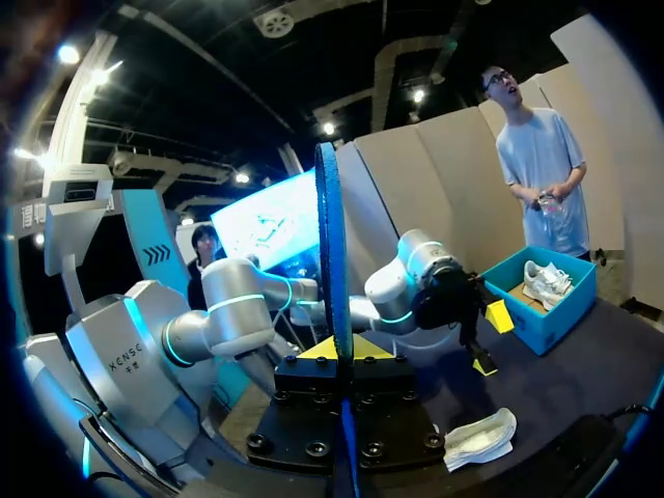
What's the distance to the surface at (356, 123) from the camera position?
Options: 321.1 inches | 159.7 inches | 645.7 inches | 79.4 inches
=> 159.7 inches
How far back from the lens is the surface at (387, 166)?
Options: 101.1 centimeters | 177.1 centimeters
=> 177.1 centimeters
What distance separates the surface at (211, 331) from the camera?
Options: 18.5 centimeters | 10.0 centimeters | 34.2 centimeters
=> 34.2 centimeters
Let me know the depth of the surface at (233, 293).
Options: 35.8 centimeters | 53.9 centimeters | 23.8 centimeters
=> 35.8 centimeters
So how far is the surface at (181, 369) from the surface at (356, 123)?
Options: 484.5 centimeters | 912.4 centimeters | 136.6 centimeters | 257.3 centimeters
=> 484.5 centimeters
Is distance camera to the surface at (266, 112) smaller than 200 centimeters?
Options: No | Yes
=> No
